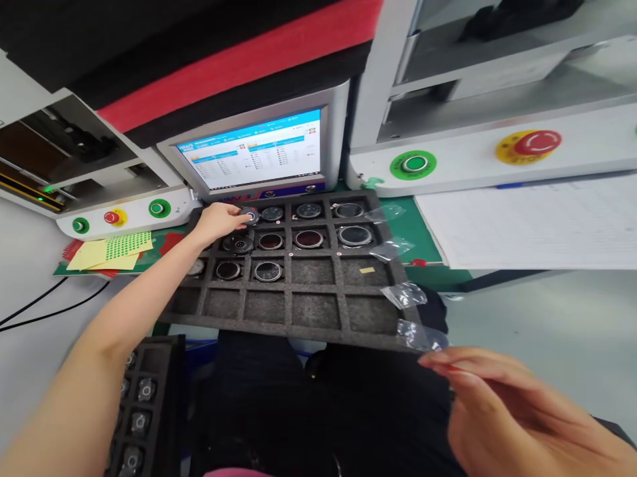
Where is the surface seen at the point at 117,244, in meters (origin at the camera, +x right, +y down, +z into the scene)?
(-0.477, 0.020, 0.388)

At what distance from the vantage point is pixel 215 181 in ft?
1.245

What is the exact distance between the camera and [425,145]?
41.9 centimetres

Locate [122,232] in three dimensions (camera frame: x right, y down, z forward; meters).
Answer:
(-0.473, -0.022, 0.398)

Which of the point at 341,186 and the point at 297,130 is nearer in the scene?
the point at 297,130

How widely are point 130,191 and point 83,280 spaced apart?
44.3cm

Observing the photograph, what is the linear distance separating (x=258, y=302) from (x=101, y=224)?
1.560ft

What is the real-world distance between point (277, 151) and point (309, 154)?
52 mm

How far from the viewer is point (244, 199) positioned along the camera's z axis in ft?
1.436

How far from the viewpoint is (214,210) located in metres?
0.291

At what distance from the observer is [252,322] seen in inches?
11.39

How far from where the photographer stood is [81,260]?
0.360 m

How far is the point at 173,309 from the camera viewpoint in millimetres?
299

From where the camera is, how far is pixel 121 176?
0.403m

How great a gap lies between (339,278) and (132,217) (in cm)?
47.7

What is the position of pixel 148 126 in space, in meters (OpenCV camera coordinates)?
(-0.218, -0.205, 0.226)

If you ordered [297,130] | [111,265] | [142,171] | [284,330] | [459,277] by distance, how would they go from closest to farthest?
[284,330] < [297,130] < [111,265] < [142,171] < [459,277]

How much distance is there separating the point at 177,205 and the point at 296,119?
0.308 m

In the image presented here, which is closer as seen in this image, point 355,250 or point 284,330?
point 284,330

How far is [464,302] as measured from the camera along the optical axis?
104.5 centimetres

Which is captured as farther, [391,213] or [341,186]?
[341,186]

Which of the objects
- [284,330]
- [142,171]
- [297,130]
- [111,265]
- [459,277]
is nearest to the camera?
[284,330]

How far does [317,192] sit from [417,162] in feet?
0.490
